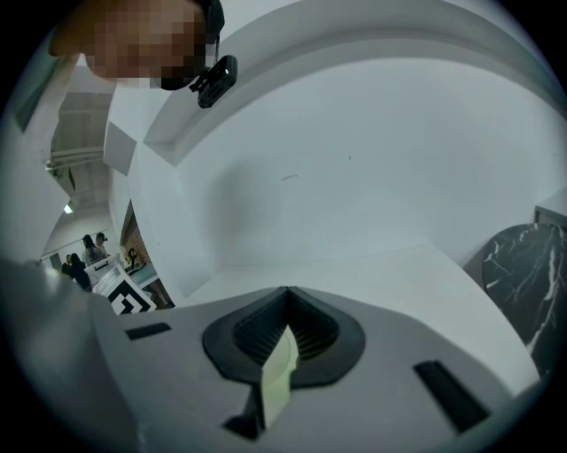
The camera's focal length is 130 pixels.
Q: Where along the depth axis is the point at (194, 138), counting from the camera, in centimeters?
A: 46 centimeters.
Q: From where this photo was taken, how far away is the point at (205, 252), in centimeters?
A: 65 centimeters.
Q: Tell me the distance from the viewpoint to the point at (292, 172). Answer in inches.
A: 15 inches.
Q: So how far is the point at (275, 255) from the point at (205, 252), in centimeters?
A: 43 centimeters.
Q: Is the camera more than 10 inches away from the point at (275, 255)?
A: Yes.
